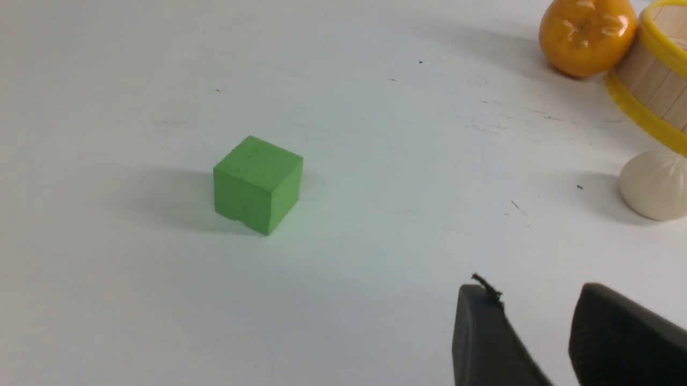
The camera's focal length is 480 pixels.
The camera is 20.7 cm above the table.
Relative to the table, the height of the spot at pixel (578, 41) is 4.1 cm.
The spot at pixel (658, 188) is 2.5 cm above the table.
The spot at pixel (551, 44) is 2.9 cm above the table.
